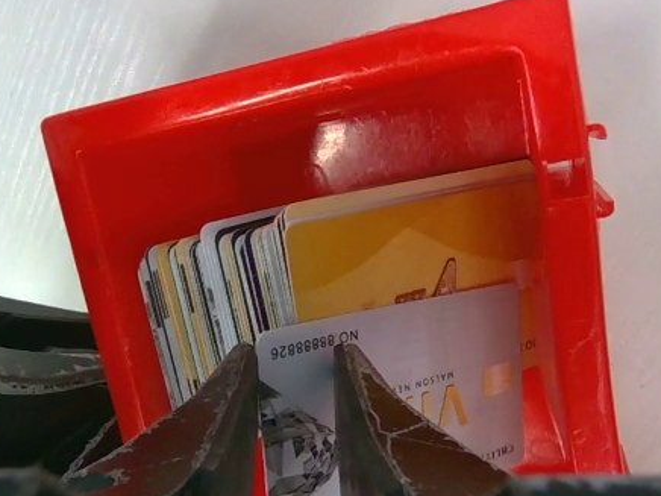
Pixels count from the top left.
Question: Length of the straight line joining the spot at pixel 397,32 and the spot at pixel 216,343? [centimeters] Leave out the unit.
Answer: 7.7

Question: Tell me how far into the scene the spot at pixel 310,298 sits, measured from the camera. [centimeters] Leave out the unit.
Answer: 14.0

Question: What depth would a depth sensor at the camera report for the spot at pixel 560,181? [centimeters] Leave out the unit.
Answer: 13.4

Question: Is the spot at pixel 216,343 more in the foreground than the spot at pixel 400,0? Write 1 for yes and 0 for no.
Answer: 1

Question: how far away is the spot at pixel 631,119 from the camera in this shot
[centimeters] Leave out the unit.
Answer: 19.0

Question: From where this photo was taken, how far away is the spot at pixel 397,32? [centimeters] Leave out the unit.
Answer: 13.4

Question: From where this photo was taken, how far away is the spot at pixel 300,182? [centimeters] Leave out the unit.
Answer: 14.6

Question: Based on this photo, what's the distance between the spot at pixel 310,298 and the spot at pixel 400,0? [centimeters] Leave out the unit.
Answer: 10.7

